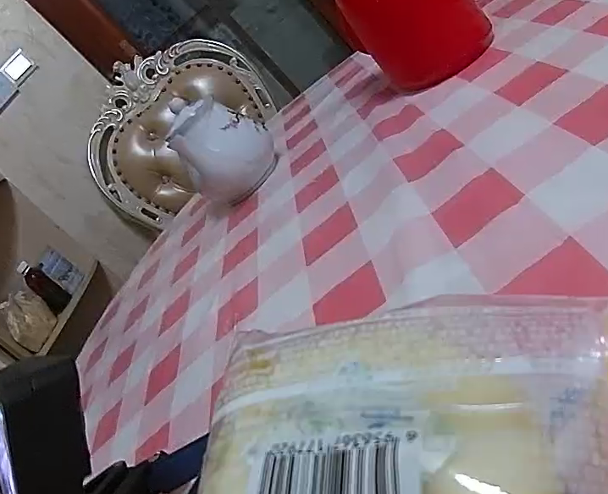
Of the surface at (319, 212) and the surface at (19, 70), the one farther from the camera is the surface at (19, 70).
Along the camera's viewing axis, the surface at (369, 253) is 37cm out.
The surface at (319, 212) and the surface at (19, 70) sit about 125cm from each other.
